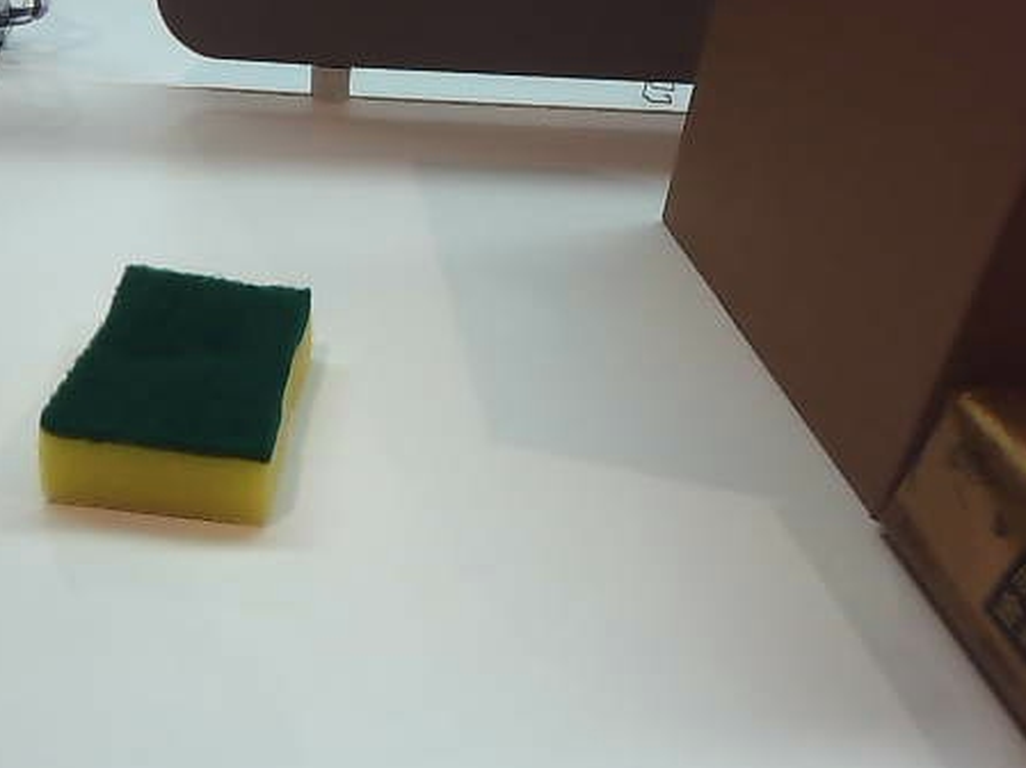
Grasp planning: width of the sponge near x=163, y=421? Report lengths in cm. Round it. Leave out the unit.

7

